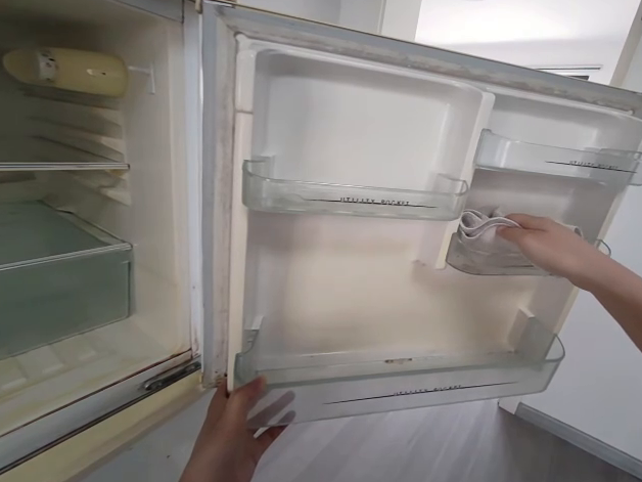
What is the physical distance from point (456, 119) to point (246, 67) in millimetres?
210

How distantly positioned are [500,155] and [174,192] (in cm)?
36.3

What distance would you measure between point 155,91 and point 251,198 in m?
0.22

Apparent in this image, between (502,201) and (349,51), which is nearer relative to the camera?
(349,51)

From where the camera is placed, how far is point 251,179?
0.874 ft

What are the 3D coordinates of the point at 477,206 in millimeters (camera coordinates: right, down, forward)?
(190, -54, 354)

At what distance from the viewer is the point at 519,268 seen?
29.4cm

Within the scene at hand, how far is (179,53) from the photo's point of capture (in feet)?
1.06

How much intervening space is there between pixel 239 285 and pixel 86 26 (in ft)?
1.39

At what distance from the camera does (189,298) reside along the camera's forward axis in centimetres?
50.4

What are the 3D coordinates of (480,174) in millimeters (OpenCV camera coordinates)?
(190, -105, 340)

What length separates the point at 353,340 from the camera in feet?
1.59

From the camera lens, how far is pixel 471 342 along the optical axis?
495 millimetres

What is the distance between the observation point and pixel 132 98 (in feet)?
1.32

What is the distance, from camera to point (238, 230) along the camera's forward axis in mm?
321

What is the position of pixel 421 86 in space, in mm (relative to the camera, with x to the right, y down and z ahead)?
(99, -210, 285)

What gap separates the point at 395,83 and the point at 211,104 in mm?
174

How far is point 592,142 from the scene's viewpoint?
30.9 centimetres

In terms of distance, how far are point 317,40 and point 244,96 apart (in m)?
0.10
